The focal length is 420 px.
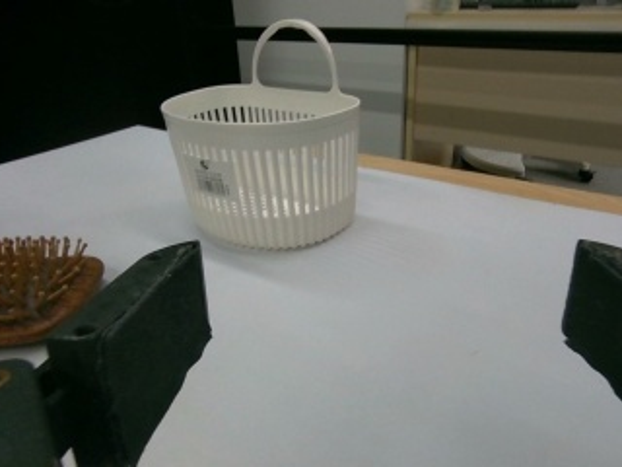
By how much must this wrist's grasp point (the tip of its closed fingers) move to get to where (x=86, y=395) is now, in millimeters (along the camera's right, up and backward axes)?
(-52, -17, 47)

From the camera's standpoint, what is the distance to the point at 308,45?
1566 millimetres

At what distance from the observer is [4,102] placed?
1.288 meters

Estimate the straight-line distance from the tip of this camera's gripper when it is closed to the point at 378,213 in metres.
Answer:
0.267

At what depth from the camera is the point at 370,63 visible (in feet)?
4.779

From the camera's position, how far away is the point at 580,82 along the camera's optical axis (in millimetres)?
1145

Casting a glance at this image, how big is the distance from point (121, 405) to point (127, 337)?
0.033 ft

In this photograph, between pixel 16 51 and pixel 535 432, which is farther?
pixel 16 51

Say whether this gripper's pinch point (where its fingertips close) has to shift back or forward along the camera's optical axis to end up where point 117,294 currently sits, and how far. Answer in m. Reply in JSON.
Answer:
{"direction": "back", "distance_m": 0.036}

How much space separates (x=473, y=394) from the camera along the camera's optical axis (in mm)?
198

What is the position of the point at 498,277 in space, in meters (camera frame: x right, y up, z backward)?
(0.128, -0.030, -0.278)

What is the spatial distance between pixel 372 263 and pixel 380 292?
0.035 m

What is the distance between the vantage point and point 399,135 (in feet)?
4.971

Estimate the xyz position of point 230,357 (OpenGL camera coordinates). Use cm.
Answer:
(-4.3, -6.7, -23.4)

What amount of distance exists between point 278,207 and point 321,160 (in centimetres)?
4.5

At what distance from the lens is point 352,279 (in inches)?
11.40

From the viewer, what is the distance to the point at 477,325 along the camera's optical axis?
238 millimetres

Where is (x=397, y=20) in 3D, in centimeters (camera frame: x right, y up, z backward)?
(27.8, 68.3, -132.7)

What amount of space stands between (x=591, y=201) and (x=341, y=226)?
27.7 centimetres

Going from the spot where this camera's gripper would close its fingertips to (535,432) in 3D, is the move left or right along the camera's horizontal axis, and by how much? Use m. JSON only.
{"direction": "right", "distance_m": 0.080}

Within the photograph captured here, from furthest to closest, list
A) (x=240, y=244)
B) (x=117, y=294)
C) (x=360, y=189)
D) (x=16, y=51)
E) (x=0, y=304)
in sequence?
(x=16, y=51)
(x=360, y=189)
(x=240, y=244)
(x=0, y=304)
(x=117, y=294)

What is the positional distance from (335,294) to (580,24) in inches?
47.10

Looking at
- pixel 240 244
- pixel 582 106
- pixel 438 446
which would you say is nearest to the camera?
pixel 438 446

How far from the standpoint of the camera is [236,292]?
0.285 m

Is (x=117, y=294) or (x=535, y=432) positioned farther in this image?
(x=535, y=432)

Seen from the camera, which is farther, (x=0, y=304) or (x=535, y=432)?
(x=0, y=304)

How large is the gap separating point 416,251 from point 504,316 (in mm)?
86
